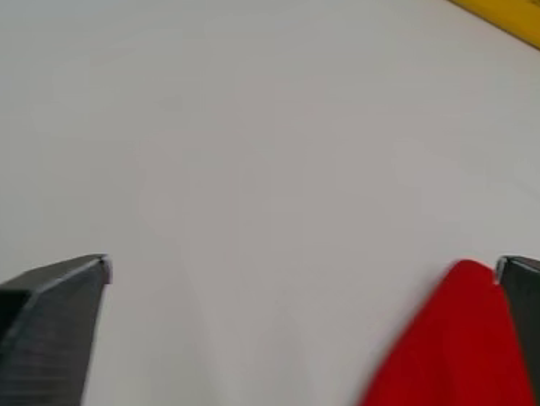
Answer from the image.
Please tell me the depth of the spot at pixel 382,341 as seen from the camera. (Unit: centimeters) 22.4 cm.
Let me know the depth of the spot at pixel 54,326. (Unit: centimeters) 7.5 cm.
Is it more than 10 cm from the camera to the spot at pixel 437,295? Yes.
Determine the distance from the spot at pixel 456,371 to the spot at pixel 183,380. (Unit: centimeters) 10.1 cm.
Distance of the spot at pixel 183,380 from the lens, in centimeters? 18.6 cm.
